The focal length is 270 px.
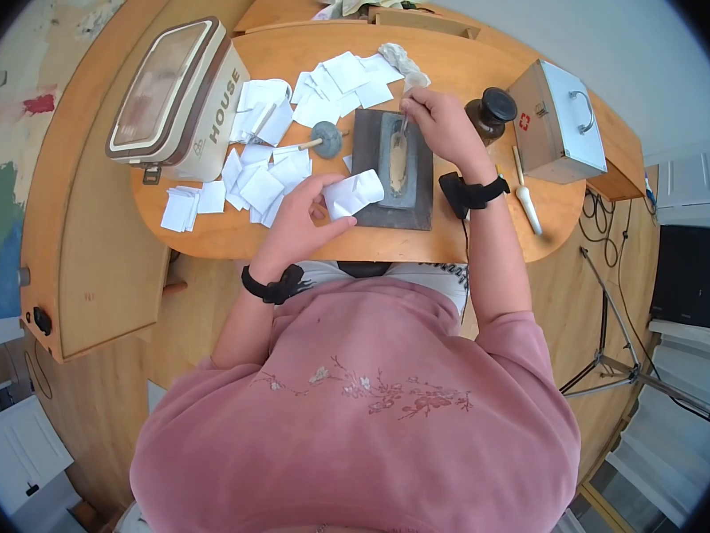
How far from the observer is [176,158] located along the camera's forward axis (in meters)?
0.331

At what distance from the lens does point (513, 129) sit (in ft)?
1.570

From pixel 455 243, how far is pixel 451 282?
10.9 cm

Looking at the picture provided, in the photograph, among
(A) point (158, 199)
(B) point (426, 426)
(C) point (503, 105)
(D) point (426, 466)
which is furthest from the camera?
(A) point (158, 199)

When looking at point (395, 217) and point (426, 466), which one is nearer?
point (426, 466)

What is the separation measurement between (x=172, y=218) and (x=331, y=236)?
1.201 feet

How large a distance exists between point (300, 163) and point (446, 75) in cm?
40.1

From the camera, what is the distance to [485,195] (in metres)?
0.326

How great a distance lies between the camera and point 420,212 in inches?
17.95

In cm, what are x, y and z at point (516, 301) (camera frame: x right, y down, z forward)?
(23.7, 5.0, 34.7)

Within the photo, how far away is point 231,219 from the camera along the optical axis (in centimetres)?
49.3

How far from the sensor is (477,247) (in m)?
0.365

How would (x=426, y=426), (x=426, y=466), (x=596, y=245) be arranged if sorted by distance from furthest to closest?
(x=596, y=245) → (x=426, y=426) → (x=426, y=466)

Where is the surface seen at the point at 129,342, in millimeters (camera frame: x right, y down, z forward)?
(-1262, 415, 1088)

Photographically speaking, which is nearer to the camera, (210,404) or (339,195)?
(210,404)

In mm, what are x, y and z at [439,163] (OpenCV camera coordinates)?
(155, -188, 455)

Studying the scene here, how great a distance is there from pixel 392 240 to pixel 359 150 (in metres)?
0.175

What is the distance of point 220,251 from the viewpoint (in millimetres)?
503

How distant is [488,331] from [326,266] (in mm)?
409

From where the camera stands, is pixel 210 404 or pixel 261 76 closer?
pixel 210 404

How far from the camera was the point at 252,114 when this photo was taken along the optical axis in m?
0.427

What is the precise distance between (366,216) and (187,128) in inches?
13.08

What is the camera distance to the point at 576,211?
49.2cm
